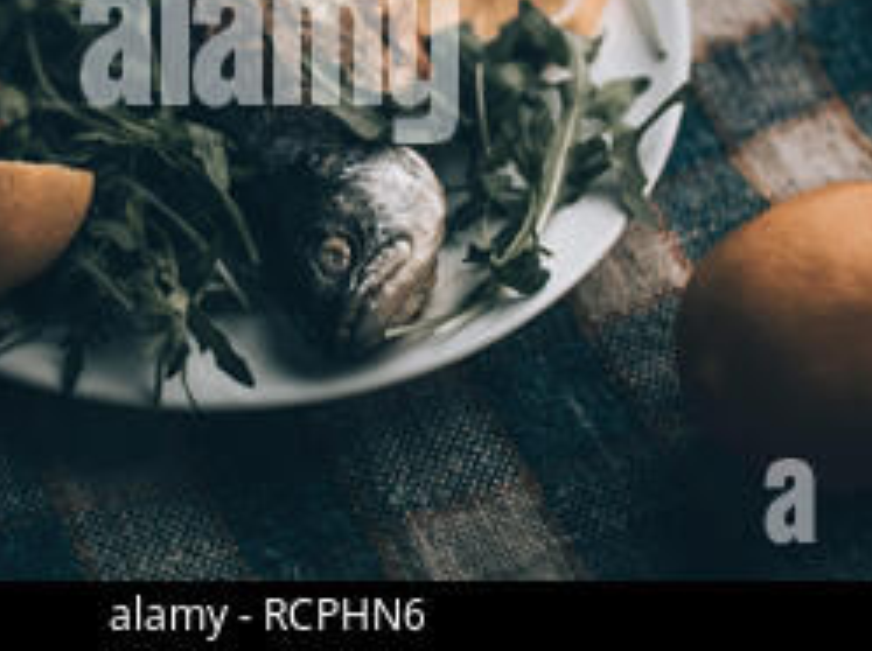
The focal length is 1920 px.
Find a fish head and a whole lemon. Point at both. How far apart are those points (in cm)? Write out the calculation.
Fish head: at (362, 246), depth ≈ 46.4 cm
Whole lemon: at (859, 334), depth ≈ 43.3 cm
Gap in the image plane ≈ 11.2 cm
Depth gap = 46.4 - 43.3 = 3.1 cm
Straight-line distance = √(gap in the image plane² + depth gap²) = √(11.2² + 3.1²) = 11.6 cm
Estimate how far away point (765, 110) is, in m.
0.54
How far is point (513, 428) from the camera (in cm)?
49.0
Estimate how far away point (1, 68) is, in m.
0.52
